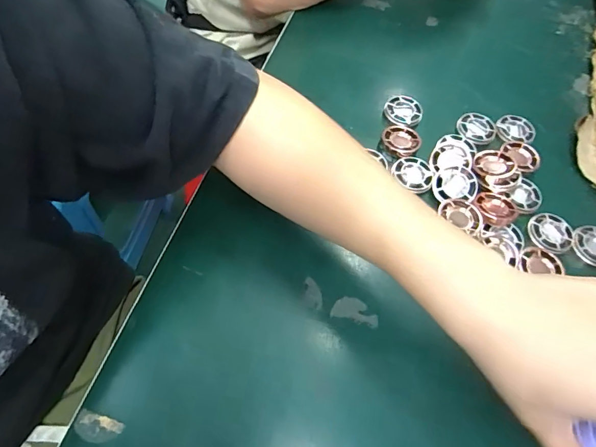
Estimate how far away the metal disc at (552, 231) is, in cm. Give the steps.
Edges: (527, 232), (572, 232)
Physical size ≈ 4.0 cm
Apparent size = 572 − 527 = 45 px
Focal length ≈ 410 px
Distance = focal length × physical size / apparent size = 410 × 4.0 / 45 = 36.4 cm
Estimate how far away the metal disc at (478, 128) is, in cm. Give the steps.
Edges: (455, 128), (495, 128)
Physical size ≈ 4.2 cm
Apparent size = 495 − 455 = 40 px
Distance = focal length × physical size / apparent size = 410 × 4.2 / 40 = 43.0 cm
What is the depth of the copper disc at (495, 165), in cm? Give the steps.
Edges: (473, 163), (516, 164)
Physical size ≈ 4.1 cm
Apparent size = √((516 − 473)² + (164 − 163)²) = 43 px
Distance = focal length × physical size / apparent size = 410 × 4.1 / 43 = 39.1 cm
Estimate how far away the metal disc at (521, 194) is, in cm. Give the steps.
Edges: (515, 185), (536, 210)
Physical size ≈ 3.1 cm
Apparent size = √((536 − 515)² + (210 − 185)²) = 33 px
Distance = focal length × physical size / apparent size = 410 × 3.1 / 33 = 38.5 cm
